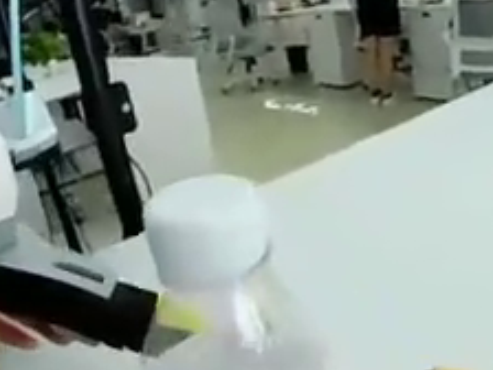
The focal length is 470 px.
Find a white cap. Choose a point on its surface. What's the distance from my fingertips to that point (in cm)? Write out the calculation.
Where the fingertips would meet: pixel (234, 361), depth ~ 12.8 cm
White cap: pixel (205, 225), depth ~ 11.0 cm
Ahead = object depth - fingertip depth = 11.0 - 12.8 = -1.8 cm
Right of the fingertips ~ -0.9 cm
Down from the fingertips ~ -4.2 cm
Straight-line distance = sqrt(ahead**2 + right**2 + down**2) = sqrt((-1.8)**2 + (-0.9)**2 + (-4.2)**2) = 4.7 cm
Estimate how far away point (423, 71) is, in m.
3.13
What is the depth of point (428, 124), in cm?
64.9
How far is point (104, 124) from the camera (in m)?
0.54
